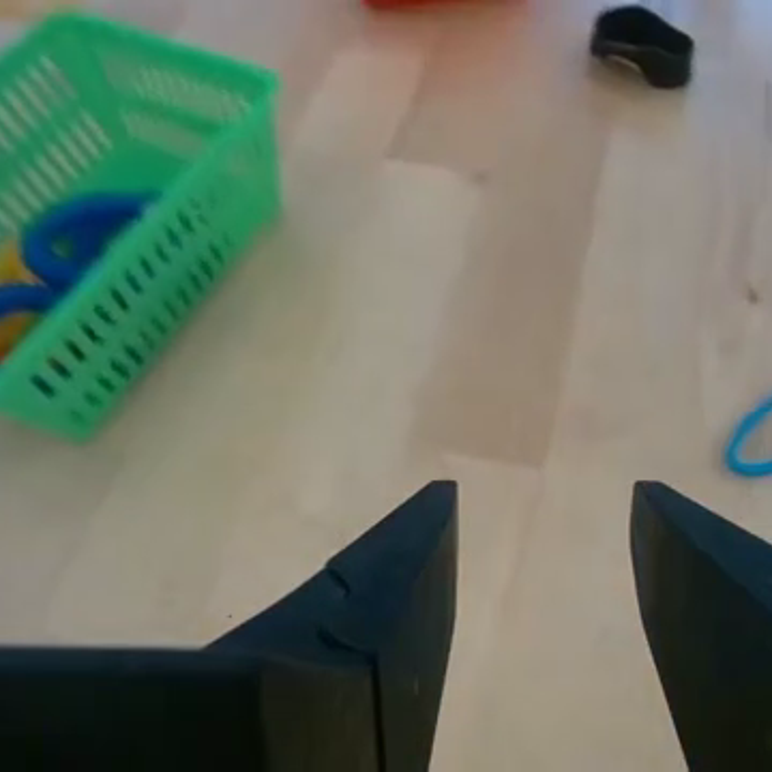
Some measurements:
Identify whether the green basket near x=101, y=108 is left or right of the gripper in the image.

I'd say left.

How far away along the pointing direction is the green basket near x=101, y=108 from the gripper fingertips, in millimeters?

222 millimeters from the fingertips.

